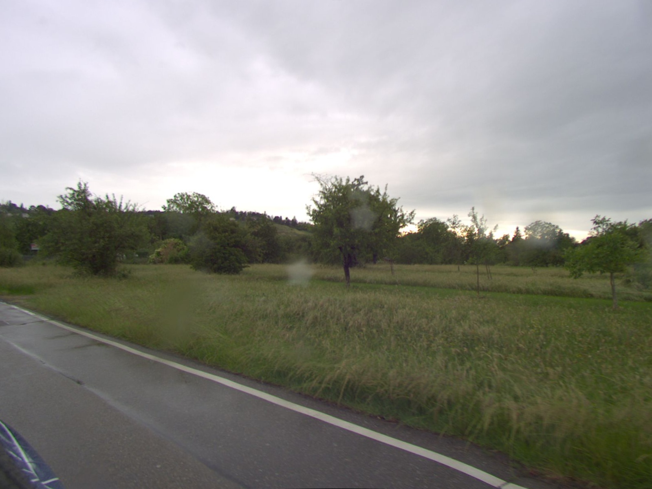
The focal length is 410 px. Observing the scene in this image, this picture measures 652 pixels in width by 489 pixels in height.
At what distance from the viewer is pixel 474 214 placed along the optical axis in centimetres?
1780

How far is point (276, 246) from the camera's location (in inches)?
2655

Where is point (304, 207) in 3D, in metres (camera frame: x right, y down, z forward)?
(-1.14, -1.94, 22.09)

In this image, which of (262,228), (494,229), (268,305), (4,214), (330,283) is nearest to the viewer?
(268,305)

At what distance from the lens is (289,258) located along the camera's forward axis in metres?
69.8

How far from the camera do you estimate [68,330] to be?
9.39 metres

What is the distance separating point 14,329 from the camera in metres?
9.63

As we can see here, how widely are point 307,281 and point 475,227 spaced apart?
50.0 feet

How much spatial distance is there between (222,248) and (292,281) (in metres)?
5.58

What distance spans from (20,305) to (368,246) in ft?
48.3

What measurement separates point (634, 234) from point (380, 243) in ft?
89.2

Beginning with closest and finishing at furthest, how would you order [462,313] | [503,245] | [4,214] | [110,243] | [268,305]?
[462,313] < [268,305] < [503,245] < [110,243] < [4,214]

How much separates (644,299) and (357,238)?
503 inches

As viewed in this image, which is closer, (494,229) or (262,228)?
(494,229)

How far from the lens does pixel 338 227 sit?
2044 centimetres

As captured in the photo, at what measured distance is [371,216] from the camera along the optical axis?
2131 cm

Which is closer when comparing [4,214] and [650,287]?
[650,287]

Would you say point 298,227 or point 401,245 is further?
point 401,245

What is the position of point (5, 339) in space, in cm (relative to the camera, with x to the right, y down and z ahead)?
(-635, 183, 830)

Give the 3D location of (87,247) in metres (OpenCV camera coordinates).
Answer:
(-13.18, 0.15, 22.95)

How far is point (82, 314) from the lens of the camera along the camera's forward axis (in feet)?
31.6

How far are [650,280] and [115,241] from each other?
28322 millimetres

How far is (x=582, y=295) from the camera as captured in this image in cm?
1880
